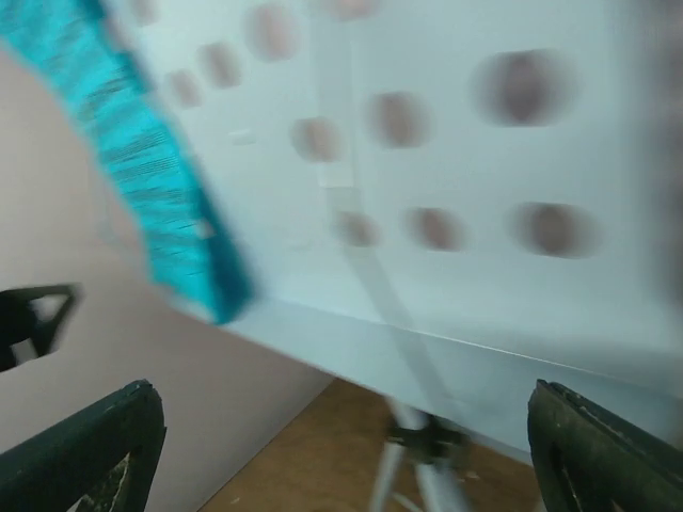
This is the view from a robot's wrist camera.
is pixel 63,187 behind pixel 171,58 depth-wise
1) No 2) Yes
2)
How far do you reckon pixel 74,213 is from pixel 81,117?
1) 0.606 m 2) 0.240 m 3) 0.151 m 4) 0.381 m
4)
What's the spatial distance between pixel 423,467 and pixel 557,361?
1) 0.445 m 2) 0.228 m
2)
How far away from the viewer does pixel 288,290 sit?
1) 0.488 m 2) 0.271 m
2)
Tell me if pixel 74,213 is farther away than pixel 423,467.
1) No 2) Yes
2)
